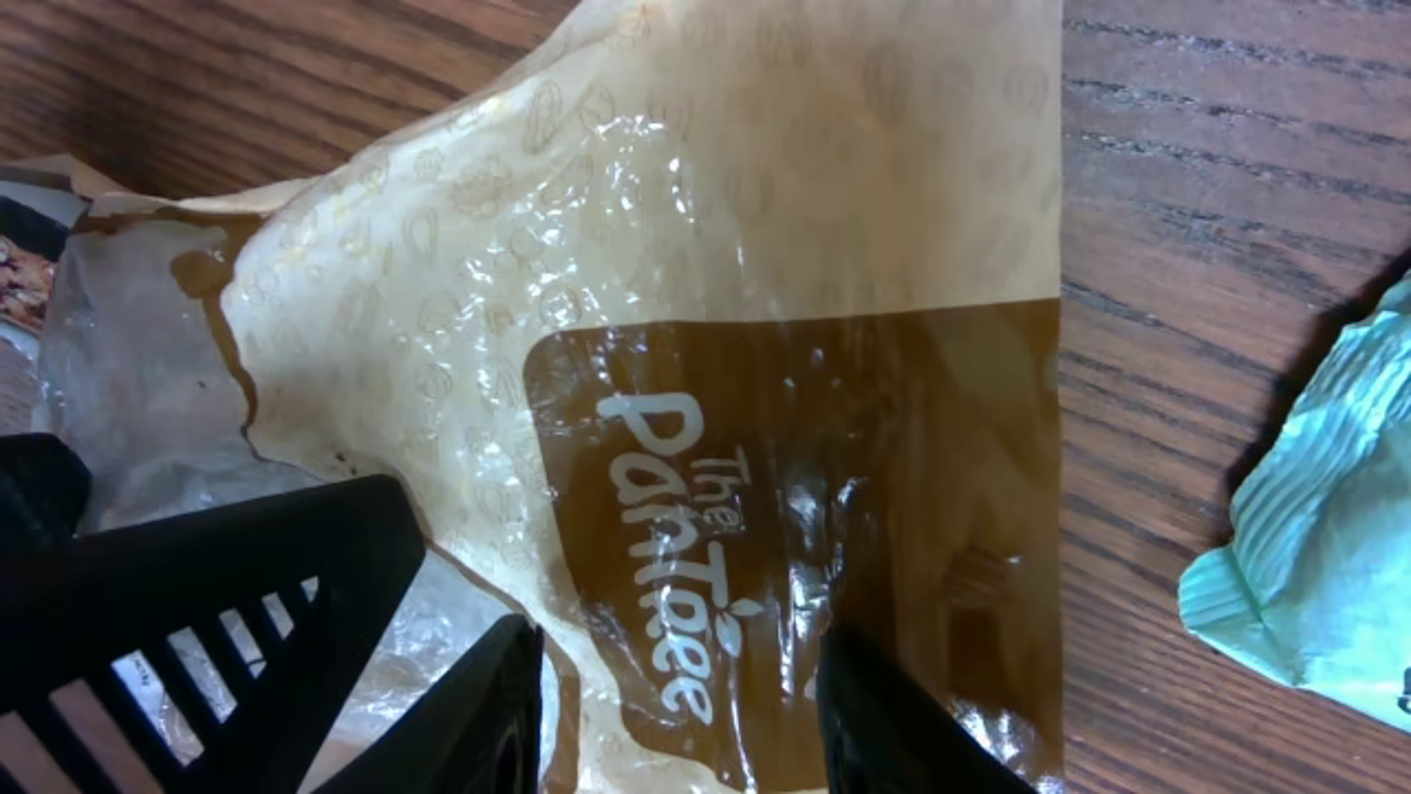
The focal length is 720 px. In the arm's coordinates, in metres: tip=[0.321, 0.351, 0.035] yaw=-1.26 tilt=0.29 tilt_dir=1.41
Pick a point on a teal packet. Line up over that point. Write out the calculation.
Teal packet: at (1295, 594)
Going straight down, the gripper lands at: (732, 576)
Offset right in the image ≈ 0.077 m
Offset up in the image ≈ 0.008 m (measured parallel to the ground, though from here the point appears below the landing spot)
Image right, in the arm's axes = (cos(yaw), sin(yaw)) = (cos(-1.26), sin(-1.26)) = (0.306, -0.952)
Image up, in the arm's axes = (-sin(yaw), cos(yaw)) = (0.952, 0.306)
Move = offset right * image right + offset up * image up = 0.077 * (0.306, -0.952) + 0.008 * (0.952, 0.306) = (0.031, -0.071) m
Goal = tip + move = (0.321, 0.351) + (0.031, -0.071) = (0.352, 0.280) m
Length of the move = sqrt(0.031^2 + (-0.071)^2) = 0.077 m
Lined up before moving (within 0.02 m)? 0.077 >= 0.02, so no
